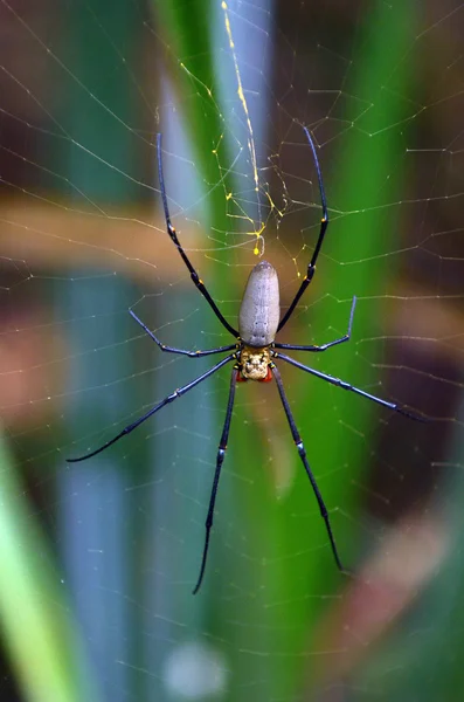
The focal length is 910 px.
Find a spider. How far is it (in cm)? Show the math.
Pixel: (254, 353)
Endpoints: (194, 592), (303, 125)
Span in the image = √((303 - 194)² + (592 - 125)²) = 480 px
True span ≈ 14.5 cm
Distance = focal length × true span / span in the image = 910 × 14.5 / 480 = 27.5 cm
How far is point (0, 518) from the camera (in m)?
0.229
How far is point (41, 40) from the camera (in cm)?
27.7
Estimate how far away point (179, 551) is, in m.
0.315
